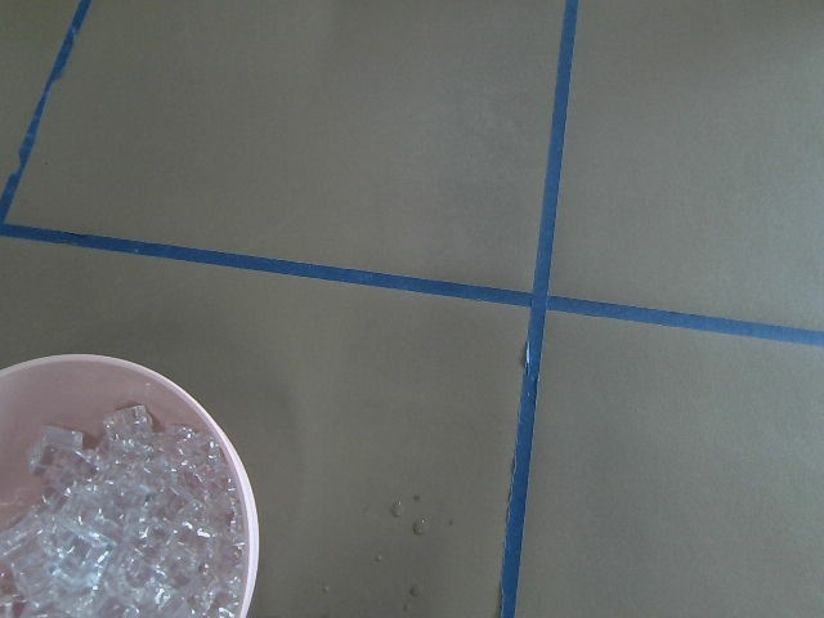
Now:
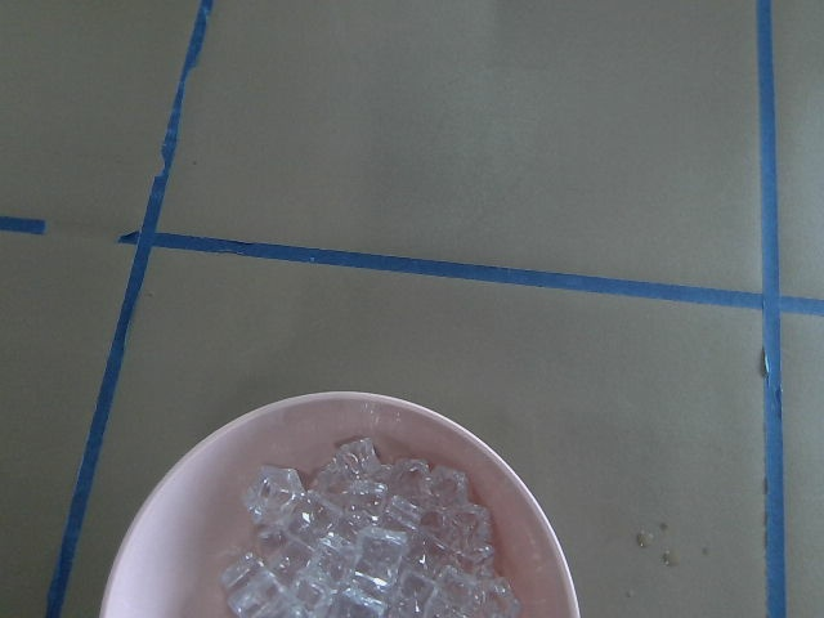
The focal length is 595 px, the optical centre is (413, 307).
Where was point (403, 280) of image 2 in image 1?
[214, 271]
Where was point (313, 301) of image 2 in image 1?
[132, 288]
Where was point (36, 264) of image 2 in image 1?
out of view
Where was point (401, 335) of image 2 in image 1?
[205, 320]
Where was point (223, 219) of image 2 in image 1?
[64, 213]
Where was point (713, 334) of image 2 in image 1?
[483, 327]
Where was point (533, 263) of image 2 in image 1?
[331, 260]
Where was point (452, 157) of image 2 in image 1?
[272, 164]
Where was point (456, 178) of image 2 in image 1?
[273, 182]
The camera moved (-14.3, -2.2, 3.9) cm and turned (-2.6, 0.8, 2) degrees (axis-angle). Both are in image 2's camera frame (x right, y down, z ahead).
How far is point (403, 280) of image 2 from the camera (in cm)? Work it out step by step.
In image 1: (214, 271)
Lens distortion: small
Without the rotation = (214, 271) rotated by (2.6, -0.8, -2) degrees = (202, 251)
Parallax in x = 202 − 403 = -201 px
Pixels from centre = 202 − 413 = -211 px
Depth = (focal length × move right − pixels from centre × move ahead) / parallax = (595 × (-14.3) − (-211) × 3.9) / (-201) = (-8508.5 − (-822.9)) / (-201) = -7685.6 / (-201) = 38.2 cm
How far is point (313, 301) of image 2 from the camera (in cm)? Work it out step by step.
In image 1: (132, 288)
Lens distortion: small
Without the rotation = (132, 288) rotated by (2.6, -0.8, -2) degrees = (120, 271)
Parallax in x = 120 − 313 = -193 px
Pixels from centre = 120 − 413 = -293 px
Depth = (focal length × move right − pixels from centre × move ahead) / parallax = (595 × (-14.3) − (-293) × 3.9) / (-193) = (-8508.5 − (-1142.7)) / (-193) = -7365.8 / (-193) = 38.2 cm
